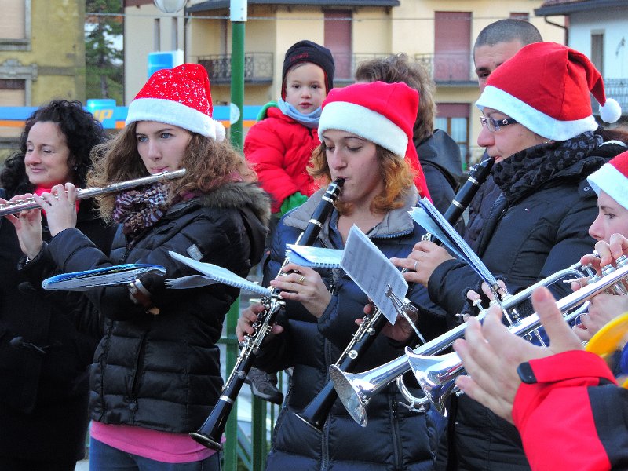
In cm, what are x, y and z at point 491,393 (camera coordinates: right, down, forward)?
(33, 29, 173)

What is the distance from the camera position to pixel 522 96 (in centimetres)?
296

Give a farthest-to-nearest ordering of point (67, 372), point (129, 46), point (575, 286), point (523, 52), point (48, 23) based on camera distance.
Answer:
point (129, 46)
point (48, 23)
point (67, 372)
point (523, 52)
point (575, 286)

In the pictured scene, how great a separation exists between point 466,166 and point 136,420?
2951 cm

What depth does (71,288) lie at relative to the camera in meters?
3.09

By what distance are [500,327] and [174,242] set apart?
1794 mm

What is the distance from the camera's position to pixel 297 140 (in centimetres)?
494

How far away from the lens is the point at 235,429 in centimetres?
473

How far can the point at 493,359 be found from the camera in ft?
5.59

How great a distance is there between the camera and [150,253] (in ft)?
10.9

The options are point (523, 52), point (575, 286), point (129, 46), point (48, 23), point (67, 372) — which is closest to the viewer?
point (575, 286)

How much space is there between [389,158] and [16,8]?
22863mm

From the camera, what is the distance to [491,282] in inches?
96.3

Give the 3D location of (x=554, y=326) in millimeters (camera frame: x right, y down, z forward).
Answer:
(426, 162, 1652)

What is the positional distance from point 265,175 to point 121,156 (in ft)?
3.95

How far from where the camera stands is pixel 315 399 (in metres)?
2.90

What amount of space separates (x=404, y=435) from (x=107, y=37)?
1260 inches

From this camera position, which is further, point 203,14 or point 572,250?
point 203,14

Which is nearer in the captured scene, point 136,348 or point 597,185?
point 597,185

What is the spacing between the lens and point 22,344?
3.79 metres

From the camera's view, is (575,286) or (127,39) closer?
(575,286)

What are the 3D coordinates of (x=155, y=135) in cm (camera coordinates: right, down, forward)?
(-63, -40, 369)

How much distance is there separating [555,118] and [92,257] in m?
1.68
